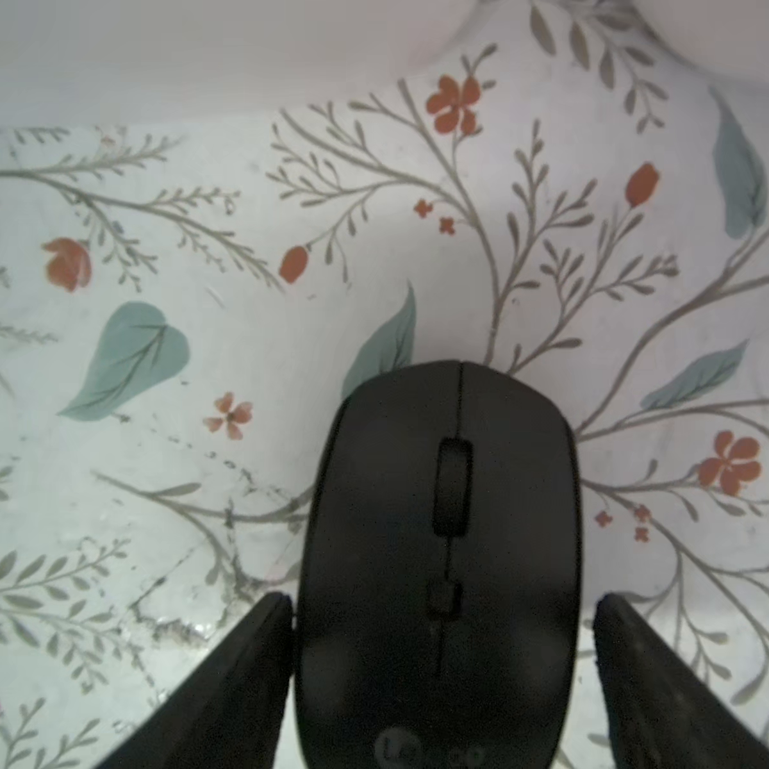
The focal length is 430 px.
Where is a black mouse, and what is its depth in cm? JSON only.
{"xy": [480, 618], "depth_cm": 8.2}
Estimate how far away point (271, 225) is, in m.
0.10
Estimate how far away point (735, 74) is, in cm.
9.6
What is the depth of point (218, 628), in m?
0.11
